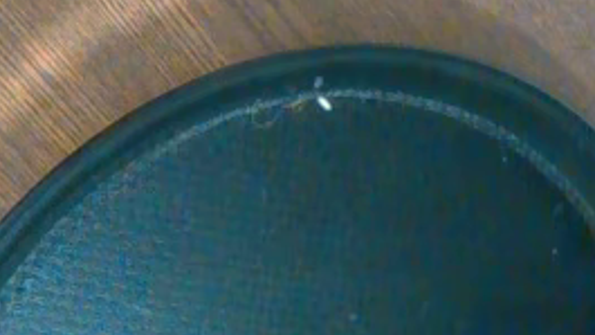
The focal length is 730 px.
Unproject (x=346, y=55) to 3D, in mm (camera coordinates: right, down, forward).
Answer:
(17, -40, 273)

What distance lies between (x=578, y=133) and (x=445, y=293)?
0.279 ft

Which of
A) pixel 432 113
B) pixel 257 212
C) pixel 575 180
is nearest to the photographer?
pixel 257 212

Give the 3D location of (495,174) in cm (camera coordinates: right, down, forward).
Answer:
(8.3, 0.4, 31.8)

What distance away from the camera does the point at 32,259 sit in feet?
0.80

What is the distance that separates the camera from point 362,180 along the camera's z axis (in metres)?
0.29

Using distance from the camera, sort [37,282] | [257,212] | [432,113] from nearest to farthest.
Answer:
[37,282], [257,212], [432,113]

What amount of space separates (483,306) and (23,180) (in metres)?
0.20

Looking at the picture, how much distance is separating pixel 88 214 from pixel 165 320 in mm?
49

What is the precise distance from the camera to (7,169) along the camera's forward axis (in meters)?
0.24

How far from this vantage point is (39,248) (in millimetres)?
244

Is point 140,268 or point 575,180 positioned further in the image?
point 575,180

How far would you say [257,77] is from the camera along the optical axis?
0.857 feet

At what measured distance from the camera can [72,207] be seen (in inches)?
9.76

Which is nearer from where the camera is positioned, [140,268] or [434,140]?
[140,268]

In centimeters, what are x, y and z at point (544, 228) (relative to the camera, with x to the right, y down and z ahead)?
(10.8, 2.8, 33.1)

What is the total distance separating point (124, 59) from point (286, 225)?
0.09 m

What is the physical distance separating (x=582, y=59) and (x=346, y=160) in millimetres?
124

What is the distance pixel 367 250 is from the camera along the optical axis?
29.7 centimetres

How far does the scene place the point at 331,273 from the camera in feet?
0.96

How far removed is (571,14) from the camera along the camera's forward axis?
333 mm

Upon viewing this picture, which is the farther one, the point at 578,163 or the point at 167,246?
the point at 578,163

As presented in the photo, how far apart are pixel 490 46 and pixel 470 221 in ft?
0.24
